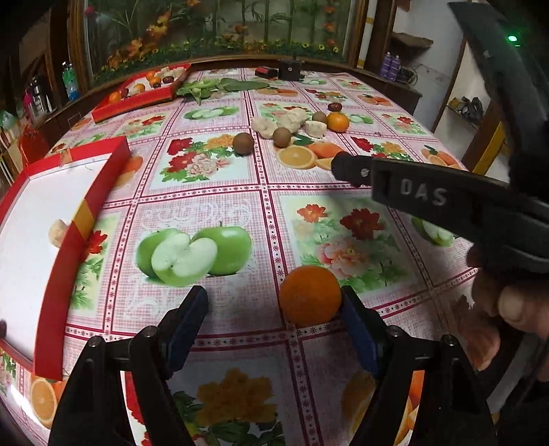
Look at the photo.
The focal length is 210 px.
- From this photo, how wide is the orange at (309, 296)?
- 3.4 cm.
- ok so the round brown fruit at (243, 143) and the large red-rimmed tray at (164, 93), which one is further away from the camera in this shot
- The large red-rimmed tray.
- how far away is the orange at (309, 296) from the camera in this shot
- 10.4 cm.
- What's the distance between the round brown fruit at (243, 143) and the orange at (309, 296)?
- 16.4 cm.
